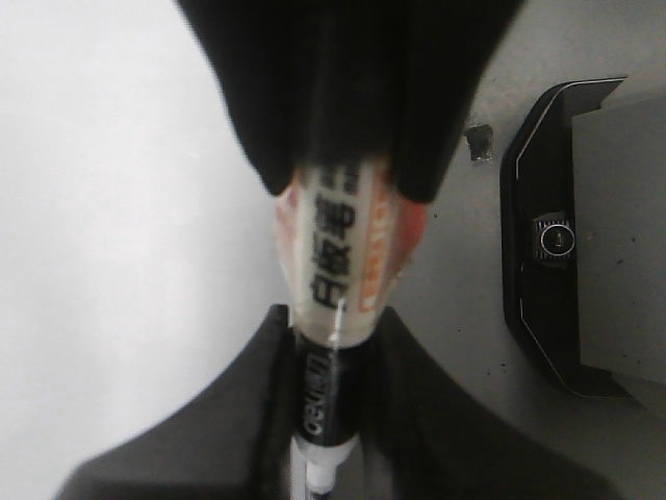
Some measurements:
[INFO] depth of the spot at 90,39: 26.9 cm
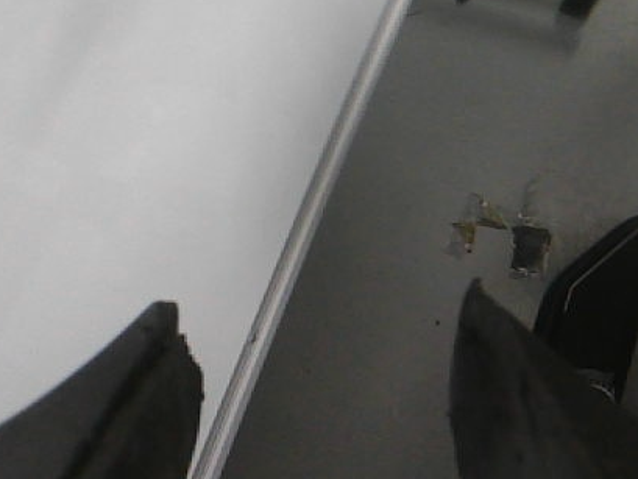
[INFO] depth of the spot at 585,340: 85.8 cm
